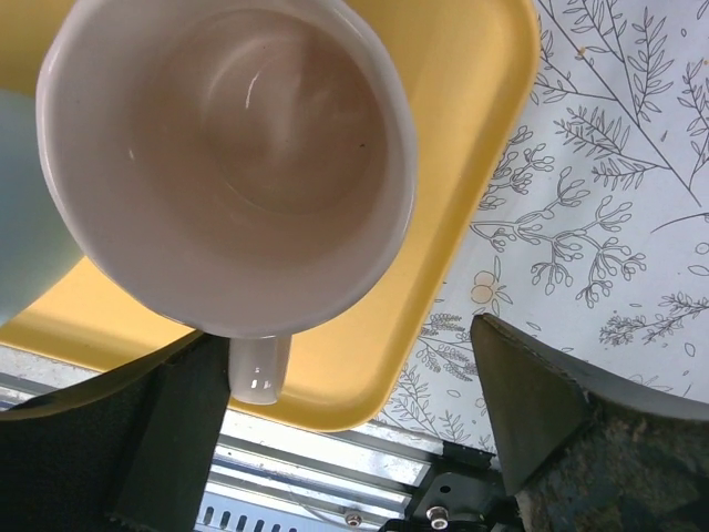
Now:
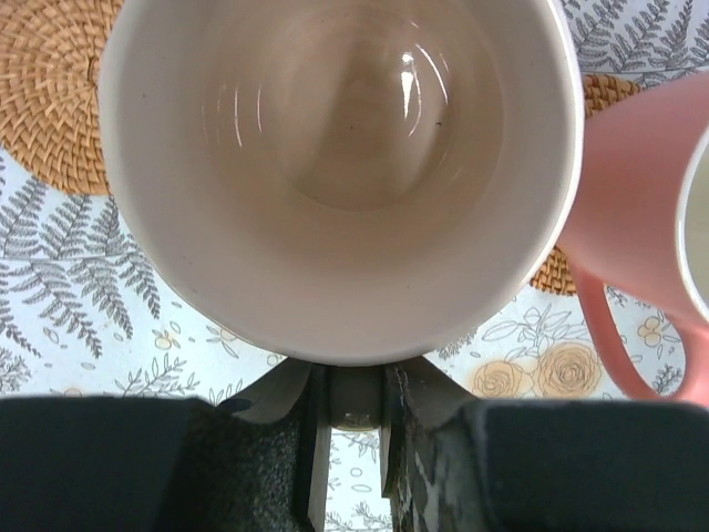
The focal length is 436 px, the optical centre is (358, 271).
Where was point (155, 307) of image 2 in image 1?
out of view
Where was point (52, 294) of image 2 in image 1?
out of view
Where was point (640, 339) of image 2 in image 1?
out of view
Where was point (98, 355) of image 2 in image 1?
out of view
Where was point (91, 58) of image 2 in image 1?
out of view
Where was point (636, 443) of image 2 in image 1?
on the gripper
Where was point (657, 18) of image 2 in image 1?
out of view
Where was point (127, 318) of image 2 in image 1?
out of view
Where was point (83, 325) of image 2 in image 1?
out of view
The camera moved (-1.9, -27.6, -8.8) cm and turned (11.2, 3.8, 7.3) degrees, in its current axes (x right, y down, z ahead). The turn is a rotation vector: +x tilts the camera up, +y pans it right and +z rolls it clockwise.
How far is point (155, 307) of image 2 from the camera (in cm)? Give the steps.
Same point in image 1: out of view, so can't triangulate
Depth ~ 21.5 cm
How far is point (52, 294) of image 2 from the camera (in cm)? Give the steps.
Same point in image 1: out of view, so can't triangulate
Depth ~ 21.0 cm
